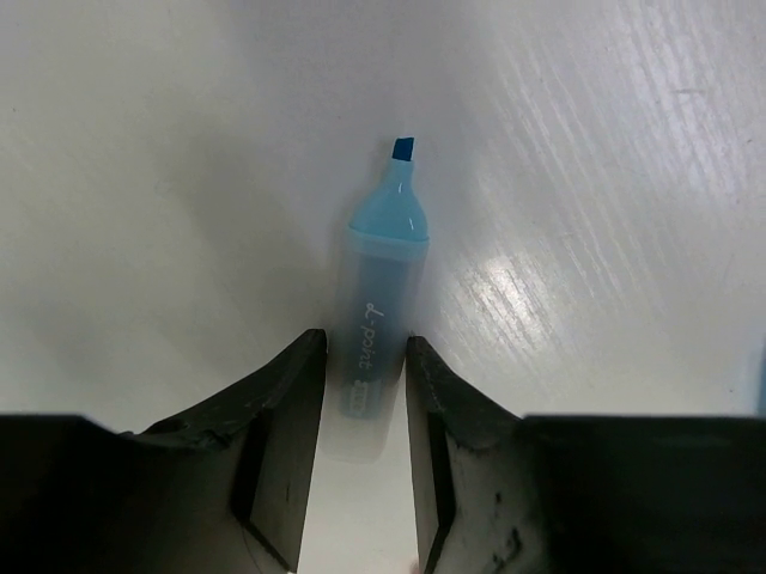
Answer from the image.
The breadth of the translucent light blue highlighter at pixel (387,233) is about twenty-three millimetres.
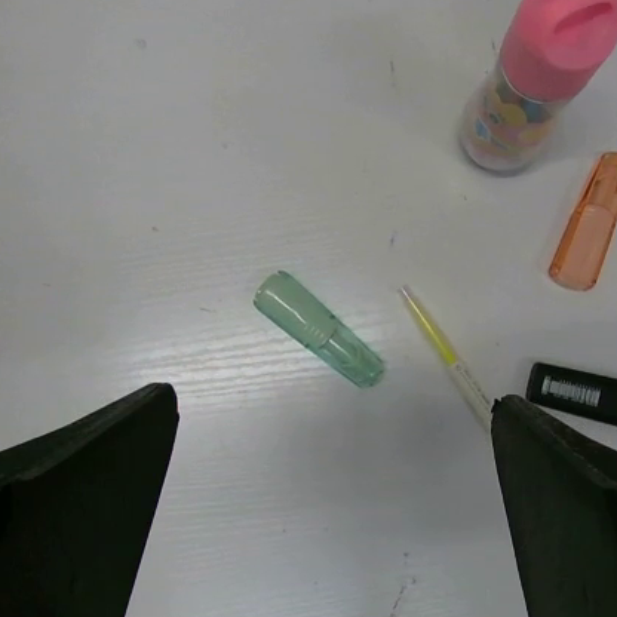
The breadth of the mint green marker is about twenty-four millimetres.
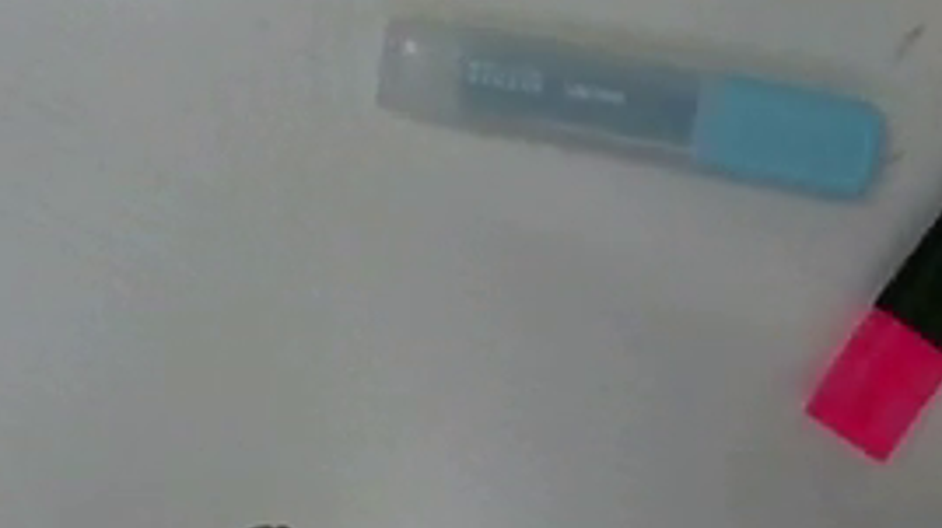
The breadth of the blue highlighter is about twenty-two millimetres.
